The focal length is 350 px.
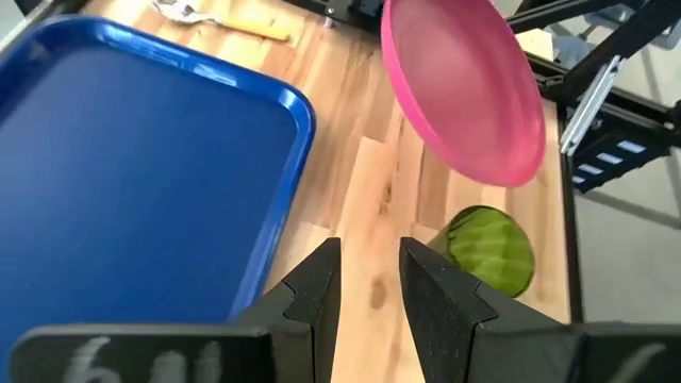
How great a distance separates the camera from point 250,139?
435mm

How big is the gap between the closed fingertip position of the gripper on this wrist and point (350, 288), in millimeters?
292

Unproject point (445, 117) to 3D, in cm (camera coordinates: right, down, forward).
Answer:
(10.7, -8.1, 36.0)

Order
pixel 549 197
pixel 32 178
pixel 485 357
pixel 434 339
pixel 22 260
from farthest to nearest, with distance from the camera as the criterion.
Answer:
pixel 549 197
pixel 32 178
pixel 22 260
pixel 434 339
pixel 485 357

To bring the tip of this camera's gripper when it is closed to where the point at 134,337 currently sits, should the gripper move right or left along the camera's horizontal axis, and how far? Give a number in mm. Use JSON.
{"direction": "left", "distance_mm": 31}

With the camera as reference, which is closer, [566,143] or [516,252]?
[516,252]

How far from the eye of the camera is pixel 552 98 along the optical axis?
23.56 inches

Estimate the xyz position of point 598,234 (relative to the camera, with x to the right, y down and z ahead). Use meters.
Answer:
(1.249, 0.195, 1.668)

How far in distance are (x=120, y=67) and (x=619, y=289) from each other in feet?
6.599

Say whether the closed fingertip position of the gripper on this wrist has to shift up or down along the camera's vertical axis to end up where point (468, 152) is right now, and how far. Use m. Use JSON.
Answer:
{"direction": "up", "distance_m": 0.063}

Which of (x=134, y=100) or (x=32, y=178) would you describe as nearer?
(x=32, y=178)

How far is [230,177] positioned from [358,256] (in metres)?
0.178

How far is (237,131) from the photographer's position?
1.430 ft

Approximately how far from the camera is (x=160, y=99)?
16.87 inches

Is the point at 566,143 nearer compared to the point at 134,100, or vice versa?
the point at 134,100

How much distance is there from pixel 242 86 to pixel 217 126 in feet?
0.226

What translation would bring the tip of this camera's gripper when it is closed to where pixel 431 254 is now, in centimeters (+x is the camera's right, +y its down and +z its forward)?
(1.4, -0.3, -1.7)

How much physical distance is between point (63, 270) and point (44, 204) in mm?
75

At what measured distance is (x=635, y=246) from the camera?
1.690 m

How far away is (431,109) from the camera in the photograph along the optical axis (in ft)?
1.159

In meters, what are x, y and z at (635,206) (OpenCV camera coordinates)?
(1.546, 0.065, 1.800)

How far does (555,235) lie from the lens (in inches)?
19.06

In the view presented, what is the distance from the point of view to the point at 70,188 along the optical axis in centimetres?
36.2

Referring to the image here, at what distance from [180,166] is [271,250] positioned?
0.494 feet

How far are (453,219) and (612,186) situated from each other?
6.581 ft

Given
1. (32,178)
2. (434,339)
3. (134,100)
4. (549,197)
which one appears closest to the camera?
(434,339)

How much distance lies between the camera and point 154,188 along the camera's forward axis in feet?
1.254
